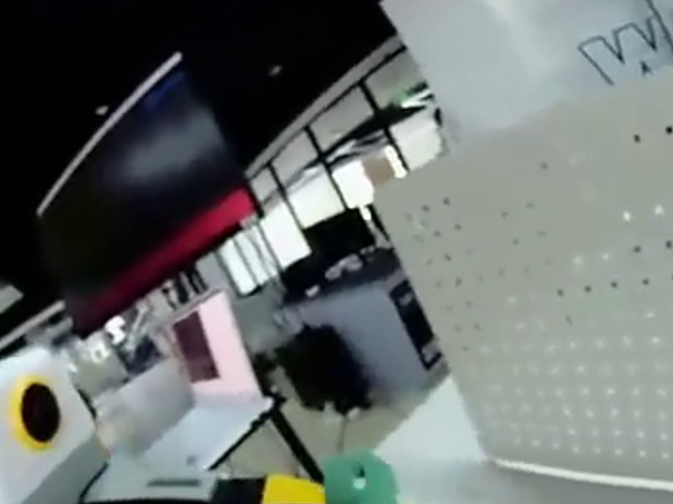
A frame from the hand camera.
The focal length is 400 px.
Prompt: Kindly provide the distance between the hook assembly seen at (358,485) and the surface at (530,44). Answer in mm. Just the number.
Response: 2864

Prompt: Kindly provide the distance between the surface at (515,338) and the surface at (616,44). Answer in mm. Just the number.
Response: 2579

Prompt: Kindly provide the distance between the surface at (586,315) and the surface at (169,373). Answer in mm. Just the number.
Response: 4273

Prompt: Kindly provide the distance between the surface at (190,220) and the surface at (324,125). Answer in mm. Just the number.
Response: 4274

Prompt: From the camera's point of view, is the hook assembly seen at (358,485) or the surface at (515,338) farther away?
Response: surface at (515,338)

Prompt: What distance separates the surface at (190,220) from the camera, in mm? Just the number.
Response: 669

